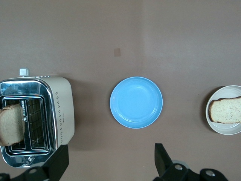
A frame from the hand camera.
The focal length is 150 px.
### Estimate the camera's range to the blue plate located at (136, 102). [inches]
around 22 inches

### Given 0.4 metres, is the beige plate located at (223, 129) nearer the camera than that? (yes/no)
no

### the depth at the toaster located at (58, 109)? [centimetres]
around 41 centimetres

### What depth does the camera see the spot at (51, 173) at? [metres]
around 0.11 metres

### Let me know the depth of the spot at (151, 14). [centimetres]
around 53 centimetres

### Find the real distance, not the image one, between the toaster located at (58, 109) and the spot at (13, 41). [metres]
around 0.34 metres

